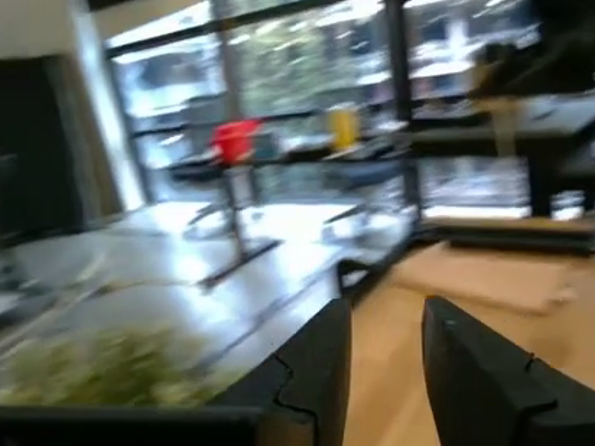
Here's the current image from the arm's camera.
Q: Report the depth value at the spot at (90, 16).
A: The depth is 5.10 metres.
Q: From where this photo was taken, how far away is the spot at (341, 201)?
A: Somewhere near 4.17 metres.
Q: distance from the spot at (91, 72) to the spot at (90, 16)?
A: 0.57 metres or so.
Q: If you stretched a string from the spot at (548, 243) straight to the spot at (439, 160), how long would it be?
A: It's about 0.51 metres.
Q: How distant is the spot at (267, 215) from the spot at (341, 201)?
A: Around 0.74 metres.
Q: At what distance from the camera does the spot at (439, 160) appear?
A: About 1.21 metres from the camera.
